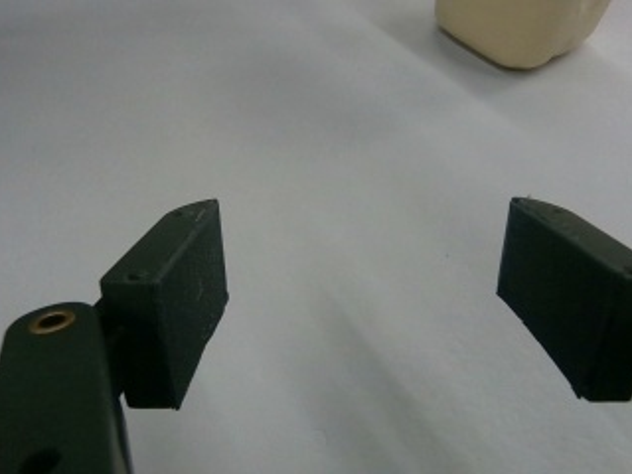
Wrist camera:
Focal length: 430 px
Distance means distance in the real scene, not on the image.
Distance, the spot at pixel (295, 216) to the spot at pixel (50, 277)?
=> around 10.3 centimeters
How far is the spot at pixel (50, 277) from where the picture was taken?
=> around 17.8 centimeters
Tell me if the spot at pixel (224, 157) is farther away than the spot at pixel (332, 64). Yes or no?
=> no
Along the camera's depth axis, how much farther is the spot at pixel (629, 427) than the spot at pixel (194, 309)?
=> around 5.5 centimeters
